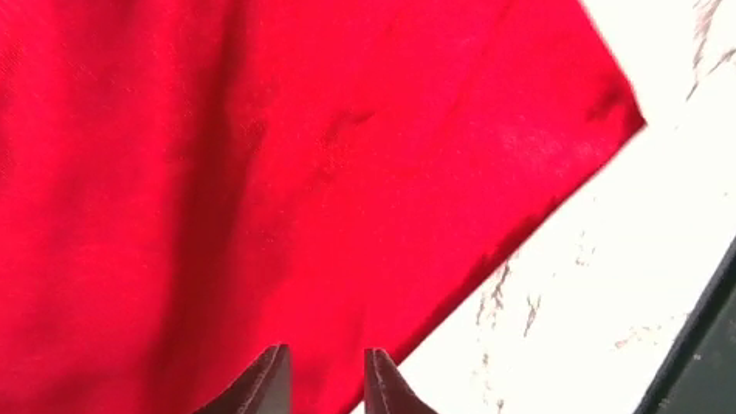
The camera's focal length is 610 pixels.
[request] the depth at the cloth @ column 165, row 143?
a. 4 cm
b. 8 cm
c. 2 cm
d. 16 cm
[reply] d
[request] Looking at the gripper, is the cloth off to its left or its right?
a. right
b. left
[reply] b
